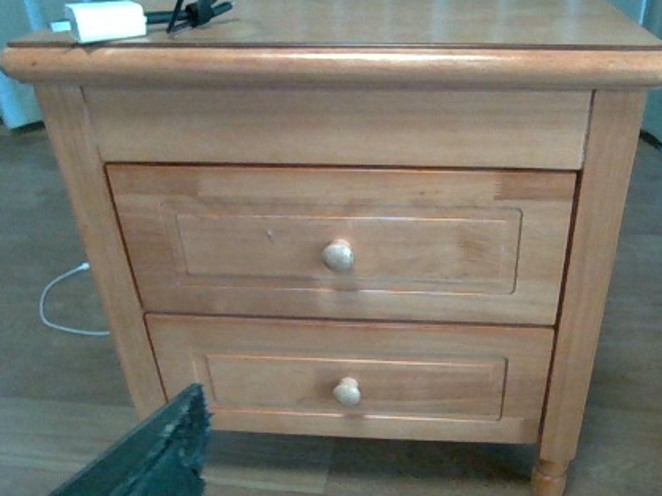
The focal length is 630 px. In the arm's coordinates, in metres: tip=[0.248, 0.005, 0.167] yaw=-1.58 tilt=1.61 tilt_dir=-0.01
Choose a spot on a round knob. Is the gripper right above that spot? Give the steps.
Round knob: pixel (336, 257)
Going straight down, the gripper lands: below the picture
Gap right in the picture ≈ -0.064 m
Gap up in the picture ≈ 0.378 m
Picture right, in the arm's axes = (cos(yaw), sin(yaw)) = (cos(-1.58), sin(-1.58)) = (-0.009, -1.000)
Picture up, in the arm's axes = (-sin(yaw), cos(yaw)) = (1.000, -0.009)
Move = gap right · picture right + gap up · picture up = -0.064 · (-0.009, -1.000) + 0.378 · (1.000, -0.009) = (0.379, 0.061) m
Target = tip + move = (0.248, 0.005) + (0.379, 0.061) = (0.627, 0.066) m
Distance to move = √(0.379² + 0.061²) = 0.384 m
Lined up (within 0.02 m)? 0.384 ≥ 0.02, so no
